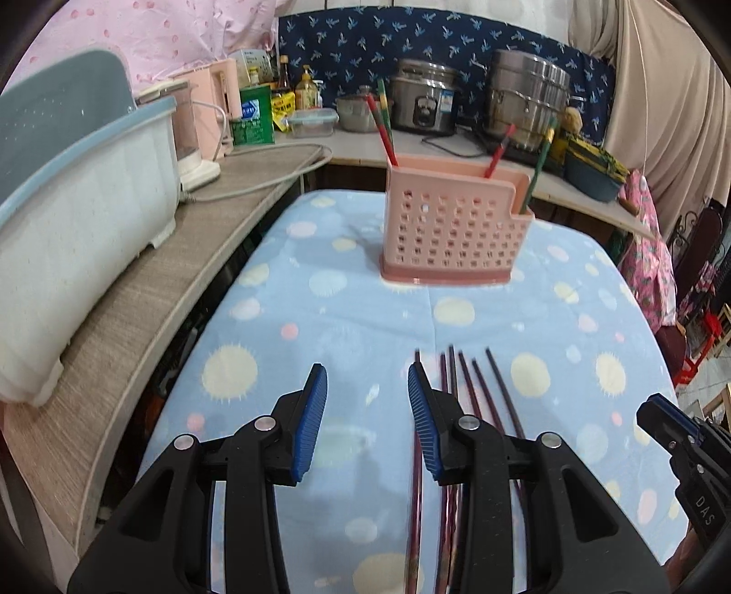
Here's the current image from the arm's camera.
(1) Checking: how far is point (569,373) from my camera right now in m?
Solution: 0.255m
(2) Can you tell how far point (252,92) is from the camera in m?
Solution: 0.518m
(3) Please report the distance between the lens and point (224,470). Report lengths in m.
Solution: 0.063m
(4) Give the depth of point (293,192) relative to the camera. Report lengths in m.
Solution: 0.540m
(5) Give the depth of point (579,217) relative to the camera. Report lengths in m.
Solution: 0.669m
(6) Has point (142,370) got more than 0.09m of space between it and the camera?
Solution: yes
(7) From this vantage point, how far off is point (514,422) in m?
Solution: 0.221m
